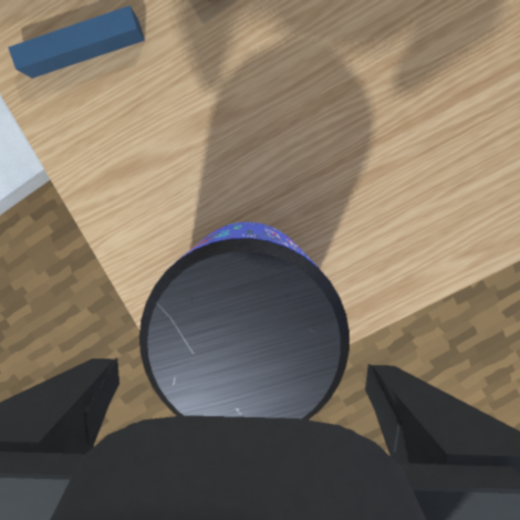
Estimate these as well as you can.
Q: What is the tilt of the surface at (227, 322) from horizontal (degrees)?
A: 0 deg
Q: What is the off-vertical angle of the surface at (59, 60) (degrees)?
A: 2 deg
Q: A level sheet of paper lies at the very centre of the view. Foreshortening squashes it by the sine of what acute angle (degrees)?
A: 82 deg
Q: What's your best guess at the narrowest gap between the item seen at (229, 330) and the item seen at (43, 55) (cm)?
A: 11.1 centimeters
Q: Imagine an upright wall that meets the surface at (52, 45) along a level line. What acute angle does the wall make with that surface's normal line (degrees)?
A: 0 deg
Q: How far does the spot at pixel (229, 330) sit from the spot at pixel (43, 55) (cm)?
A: 18.2 centimeters
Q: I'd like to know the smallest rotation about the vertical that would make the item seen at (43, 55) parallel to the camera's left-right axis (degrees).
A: 16 deg
